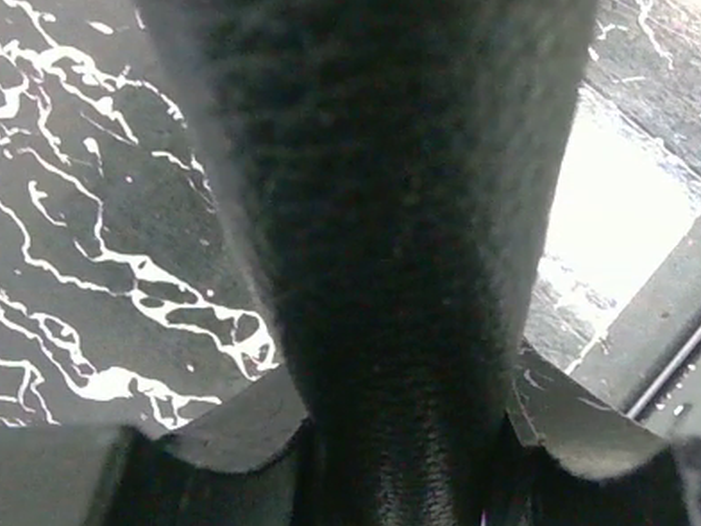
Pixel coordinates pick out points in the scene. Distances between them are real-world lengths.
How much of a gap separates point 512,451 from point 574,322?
281 millimetres

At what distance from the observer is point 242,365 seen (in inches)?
14.29

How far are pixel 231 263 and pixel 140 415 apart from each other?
9.2 cm

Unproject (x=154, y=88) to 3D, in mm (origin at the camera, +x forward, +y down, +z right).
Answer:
(360, -88, -98)

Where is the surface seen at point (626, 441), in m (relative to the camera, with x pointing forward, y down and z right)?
(0.073, 0.019, 0.030)

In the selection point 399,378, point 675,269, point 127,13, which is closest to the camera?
point 399,378

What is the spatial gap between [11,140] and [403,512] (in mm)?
344

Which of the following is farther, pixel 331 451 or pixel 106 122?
pixel 106 122

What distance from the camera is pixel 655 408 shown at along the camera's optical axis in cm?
33.1

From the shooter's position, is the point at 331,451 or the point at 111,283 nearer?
the point at 331,451

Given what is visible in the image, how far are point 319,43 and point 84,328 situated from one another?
14.19 inches

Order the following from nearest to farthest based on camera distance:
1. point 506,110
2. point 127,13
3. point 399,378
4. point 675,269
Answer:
point 506,110 < point 399,378 < point 675,269 < point 127,13

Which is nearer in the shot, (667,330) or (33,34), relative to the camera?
(667,330)

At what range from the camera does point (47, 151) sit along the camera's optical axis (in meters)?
0.37

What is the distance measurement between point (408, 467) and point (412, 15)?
0.198 ft

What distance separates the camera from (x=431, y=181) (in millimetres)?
51

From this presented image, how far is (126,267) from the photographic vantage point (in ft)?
1.21

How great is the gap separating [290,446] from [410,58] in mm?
45

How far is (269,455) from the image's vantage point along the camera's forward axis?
0.07m

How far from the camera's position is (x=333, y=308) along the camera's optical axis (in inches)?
2.47

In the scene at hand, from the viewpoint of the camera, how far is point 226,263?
360mm

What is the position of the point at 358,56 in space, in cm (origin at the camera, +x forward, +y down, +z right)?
(4.3, -1.3, 0.1)

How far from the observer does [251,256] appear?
62 millimetres
